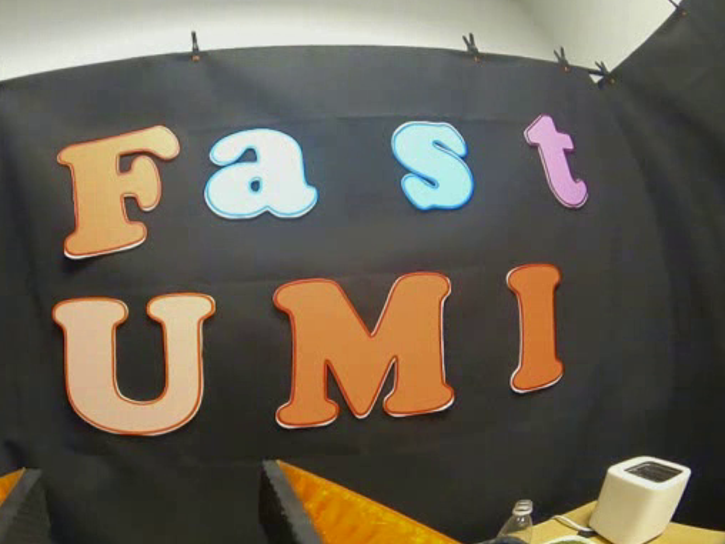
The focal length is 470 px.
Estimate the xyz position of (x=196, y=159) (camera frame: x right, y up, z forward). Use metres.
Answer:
(-0.321, 0.261, 0.847)

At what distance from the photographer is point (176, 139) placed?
2.791 ft

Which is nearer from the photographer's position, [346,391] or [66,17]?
[346,391]

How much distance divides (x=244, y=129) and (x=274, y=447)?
71.3 cm

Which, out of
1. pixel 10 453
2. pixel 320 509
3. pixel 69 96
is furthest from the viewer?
pixel 69 96

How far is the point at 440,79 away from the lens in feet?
3.503

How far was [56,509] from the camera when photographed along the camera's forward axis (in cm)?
63.7

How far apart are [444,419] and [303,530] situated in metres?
0.814

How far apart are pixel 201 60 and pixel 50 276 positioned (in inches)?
26.51

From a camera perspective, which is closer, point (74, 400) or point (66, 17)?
point (74, 400)

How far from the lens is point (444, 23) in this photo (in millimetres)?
1895

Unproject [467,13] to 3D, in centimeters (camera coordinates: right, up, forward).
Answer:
(71.8, 140.1, 197.0)

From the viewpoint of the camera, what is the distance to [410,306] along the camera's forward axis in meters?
0.875

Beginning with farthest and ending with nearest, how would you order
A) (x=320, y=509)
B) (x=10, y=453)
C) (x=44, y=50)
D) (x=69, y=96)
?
(x=44, y=50)
(x=69, y=96)
(x=10, y=453)
(x=320, y=509)

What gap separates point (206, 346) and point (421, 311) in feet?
1.349

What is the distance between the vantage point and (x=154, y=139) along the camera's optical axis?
2.756 ft

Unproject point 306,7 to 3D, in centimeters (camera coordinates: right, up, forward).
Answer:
(-10.6, 130.4, 173.0)

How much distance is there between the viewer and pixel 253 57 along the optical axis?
966 millimetres

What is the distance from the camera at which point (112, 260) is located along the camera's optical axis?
2.469 ft

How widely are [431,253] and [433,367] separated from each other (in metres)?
0.246

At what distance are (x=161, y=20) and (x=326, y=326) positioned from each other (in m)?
1.645

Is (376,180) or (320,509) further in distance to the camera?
(376,180)

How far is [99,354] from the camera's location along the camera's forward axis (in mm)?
703
